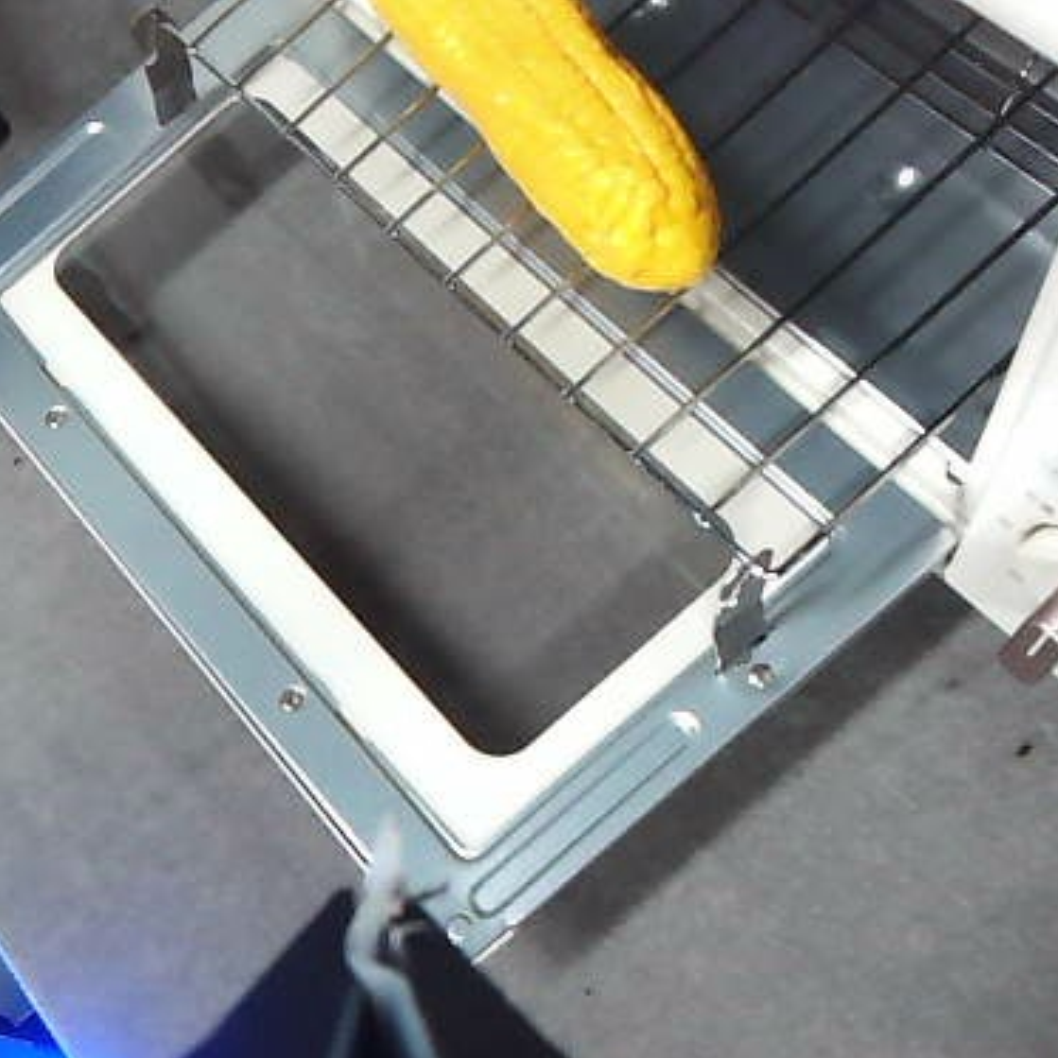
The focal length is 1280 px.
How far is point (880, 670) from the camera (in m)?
0.351
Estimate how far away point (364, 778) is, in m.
0.336
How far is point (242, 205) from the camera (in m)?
0.446
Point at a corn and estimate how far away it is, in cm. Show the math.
Pixel: (560, 114)
Edge pixels: (502, 167), (627, 60)
Size in the image = sqrt((627 - 502)^2 + (167 - 60)^2) = 165 px
Physical size: about 3.7 cm
Distance from the camera = focal length * physical size / size in the image = 1280 * 3.7 / 165 = 28.7 cm
